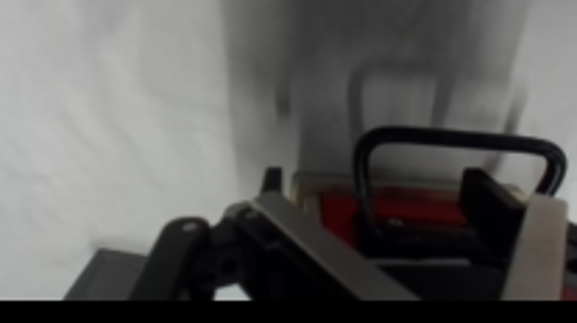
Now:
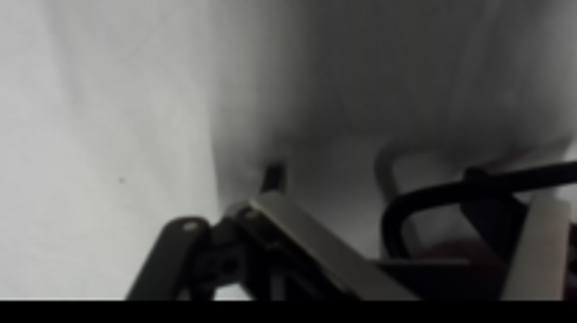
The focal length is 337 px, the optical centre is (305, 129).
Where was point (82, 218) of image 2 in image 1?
out of view
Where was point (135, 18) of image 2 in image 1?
out of view
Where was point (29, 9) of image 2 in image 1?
out of view
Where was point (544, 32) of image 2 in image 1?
out of view
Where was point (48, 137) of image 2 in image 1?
out of view
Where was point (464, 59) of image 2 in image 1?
out of view
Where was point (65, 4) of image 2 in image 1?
out of view
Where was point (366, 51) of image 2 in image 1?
out of view
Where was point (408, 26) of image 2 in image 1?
out of view
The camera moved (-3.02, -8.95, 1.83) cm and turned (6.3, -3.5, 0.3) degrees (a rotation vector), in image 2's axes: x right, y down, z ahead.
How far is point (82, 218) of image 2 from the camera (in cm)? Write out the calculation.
Same point in image 1: out of view, so can't triangulate
Depth ≈ 16.6 cm
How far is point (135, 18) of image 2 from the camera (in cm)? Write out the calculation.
Same point in image 1: out of view, so can't triangulate
Depth ≈ 13.4 cm
